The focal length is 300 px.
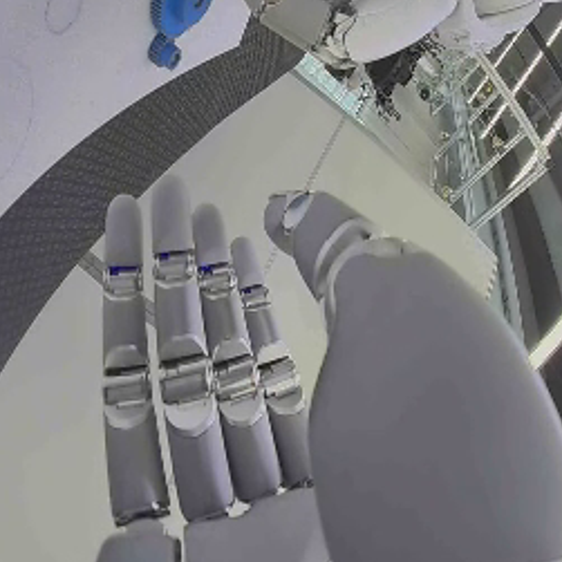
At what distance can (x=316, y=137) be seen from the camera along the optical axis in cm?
130.2

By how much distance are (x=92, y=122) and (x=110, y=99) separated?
0.060ft

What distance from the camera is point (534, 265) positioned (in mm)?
2433

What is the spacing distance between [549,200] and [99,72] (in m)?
3.894

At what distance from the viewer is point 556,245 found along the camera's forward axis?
220.7 cm

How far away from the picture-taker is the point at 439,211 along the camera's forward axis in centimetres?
139.7

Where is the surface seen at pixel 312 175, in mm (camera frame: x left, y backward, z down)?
(-129, -1275, -367)

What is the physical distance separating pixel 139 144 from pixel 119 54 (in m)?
0.100

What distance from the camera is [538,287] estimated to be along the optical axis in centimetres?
229.3

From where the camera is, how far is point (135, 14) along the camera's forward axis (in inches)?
6.30

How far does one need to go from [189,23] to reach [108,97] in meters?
0.071

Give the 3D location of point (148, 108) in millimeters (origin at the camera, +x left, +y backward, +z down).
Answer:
(122, -246, -123)

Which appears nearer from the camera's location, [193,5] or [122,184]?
[193,5]

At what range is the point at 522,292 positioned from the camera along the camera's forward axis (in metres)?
2.394

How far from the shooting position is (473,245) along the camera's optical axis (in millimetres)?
1424

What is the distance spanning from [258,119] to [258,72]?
2.788ft

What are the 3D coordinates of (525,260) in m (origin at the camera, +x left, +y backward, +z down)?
(-2.654, -2.569, -0.220)

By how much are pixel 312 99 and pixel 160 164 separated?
3.848 feet

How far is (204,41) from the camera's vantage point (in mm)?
257
